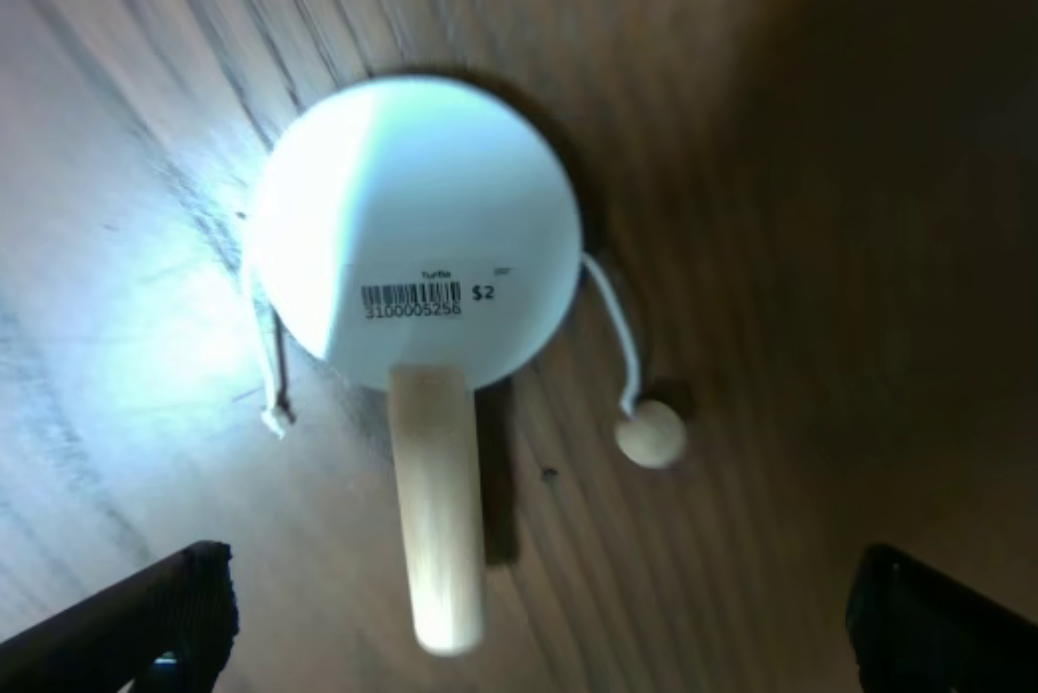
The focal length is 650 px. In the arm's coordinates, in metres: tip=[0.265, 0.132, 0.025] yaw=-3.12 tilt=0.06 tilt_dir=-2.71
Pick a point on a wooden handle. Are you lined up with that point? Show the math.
Wooden handle: pixel (433, 402)
Going straight down, the gripper lands at: (516, 443)
Offset right in the picture ≈ -0.015 m
Offset up in the picture ≈ 0.017 m
Picture right, in the arm's axes = (cos(yaw), sin(yaw)) = (cos(-3.12), sin(-3.12)) = (-1.000, -0.022)
Picture up, in the arm's axes = (-sin(yaw), cos(yaw)) = (0.022, -1.000)
Move = offset right × picture right + offset up × picture up = -0.015 × (-1.000, -0.022) + 0.017 × (0.022, -1.000) = (0.015, -0.017) m
Target = tip + move = (0.265, 0.132) + (0.015, -0.017) = (0.280, 0.115) m
Length of the move = √(0.015² + (-0.017)²) = 0.023 m
Lined up (within 0.02 m)? 0.023 ≥ 0.02, so no
